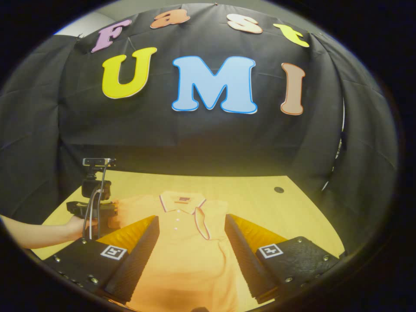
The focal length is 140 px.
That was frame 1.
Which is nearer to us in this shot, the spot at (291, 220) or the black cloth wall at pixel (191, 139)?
spot at (291, 220)
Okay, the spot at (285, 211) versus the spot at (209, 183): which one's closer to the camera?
spot at (285, 211)
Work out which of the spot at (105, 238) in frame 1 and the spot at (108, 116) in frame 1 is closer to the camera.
spot at (105, 238) in frame 1
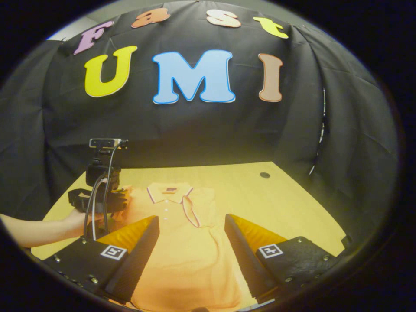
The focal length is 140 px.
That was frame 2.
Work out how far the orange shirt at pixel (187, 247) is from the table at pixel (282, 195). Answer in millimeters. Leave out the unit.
422
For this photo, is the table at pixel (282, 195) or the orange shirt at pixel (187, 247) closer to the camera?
orange shirt
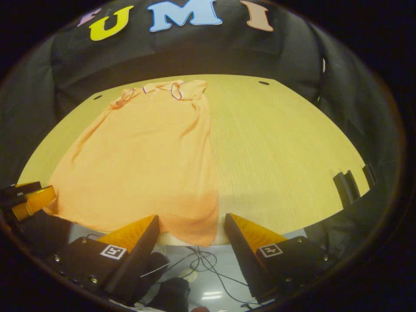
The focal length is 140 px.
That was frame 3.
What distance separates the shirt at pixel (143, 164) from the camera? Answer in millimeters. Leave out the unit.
199
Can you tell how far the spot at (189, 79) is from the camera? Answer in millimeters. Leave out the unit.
536
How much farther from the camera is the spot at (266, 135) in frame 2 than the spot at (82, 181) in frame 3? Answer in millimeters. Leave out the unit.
517
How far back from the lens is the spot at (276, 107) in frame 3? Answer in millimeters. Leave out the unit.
346
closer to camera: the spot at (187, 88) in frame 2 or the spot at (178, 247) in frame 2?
spot at (178, 247) in frame 2
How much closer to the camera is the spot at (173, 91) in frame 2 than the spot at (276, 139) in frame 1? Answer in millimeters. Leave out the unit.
103
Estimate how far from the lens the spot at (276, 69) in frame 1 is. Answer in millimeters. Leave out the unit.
449
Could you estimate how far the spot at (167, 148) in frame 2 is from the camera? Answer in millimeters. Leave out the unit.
615
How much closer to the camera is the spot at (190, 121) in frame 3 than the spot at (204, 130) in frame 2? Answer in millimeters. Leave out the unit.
327
